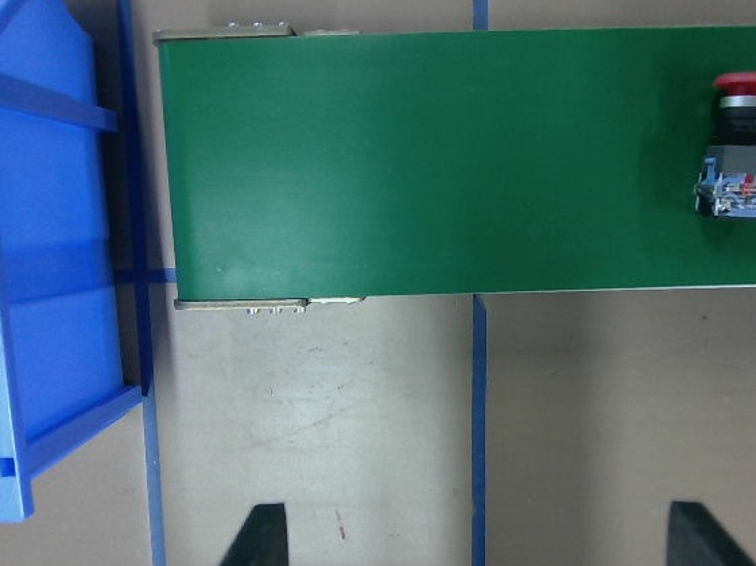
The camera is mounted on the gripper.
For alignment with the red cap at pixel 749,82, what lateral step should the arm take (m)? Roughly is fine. 0.16 m to the right.
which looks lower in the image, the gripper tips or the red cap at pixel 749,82 The gripper tips.
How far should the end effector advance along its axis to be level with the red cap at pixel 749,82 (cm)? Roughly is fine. 20 cm.
